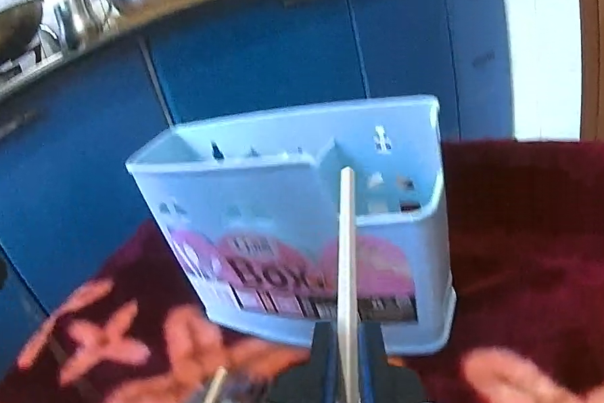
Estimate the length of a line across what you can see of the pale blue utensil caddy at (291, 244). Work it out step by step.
Actual size ≈ 15.7 cm
Endpoints: (280, 108), (300, 346)
Apparent size = √((300 − 280)² + (346 − 108)²) = 239 px
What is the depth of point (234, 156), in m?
0.280
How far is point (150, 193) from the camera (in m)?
0.247
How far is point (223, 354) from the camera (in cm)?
27.6
